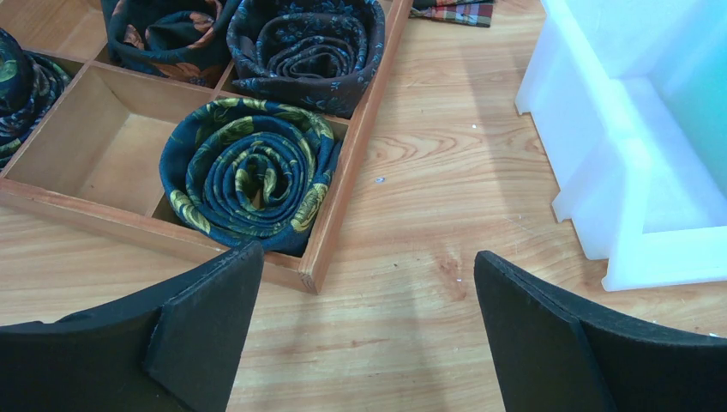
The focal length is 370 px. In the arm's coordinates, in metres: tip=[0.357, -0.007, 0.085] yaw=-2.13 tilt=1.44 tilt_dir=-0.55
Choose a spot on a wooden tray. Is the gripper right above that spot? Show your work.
Wooden tray: pixel (79, 176)
Spot straight below the gripper: (378, 310)
Gap right in the image ≈ -0.187 m
Gap up in the image ≈ 0.075 m
Image right, in the arm's axes = (cos(yaw), sin(yaw)) = (cos(-2.13), sin(-2.13)) = (-0.531, -0.848)
Image up, in the arm's axes = (-sin(yaw), cos(yaw)) = (0.848, -0.531)
Move = gap right × image right + gap up × image up = -0.187 × (-0.531, -0.848) + 0.075 × (0.848, -0.531) = (0.163, 0.119) m
Target = tip + move = (0.357, -0.007) + (0.163, 0.119) = (0.520, 0.112) m
Length of the move = √(0.163² + 0.119²) = 0.202 m
Lined up (within 0.02 m)? 0.202 ≥ 0.02, so no
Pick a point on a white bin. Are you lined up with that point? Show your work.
White bin: pixel (655, 116)
Spot straight below the gripper: (378, 310)
Gap right in the image ≈ 0.200 m
Gap up in the image ≈ 0.138 m
Image right, in the arm's axes = (cos(yaw), sin(yaw)) = (cos(-2.13), sin(-2.13)) = (-0.531, -0.848)
Image up, in the arm's axes = (-sin(yaw), cos(yaw)) = (0.848, -0.531)
Move = gap right × image right + gap up × image up = 0.200 × (-0.531, -0.848) + 0.138 × (0.848, -0.531) = (0.011, -0.243) m
Target = tip + move = (0.357, -0.007) + (0.011, -0.243) = (0.368, -0.250) m
Length of the move = √(0.011² + (-0.243)²) = 0.243 m
Lined up (within 0.02 m)? 0.243 ≥ 0.02, so no
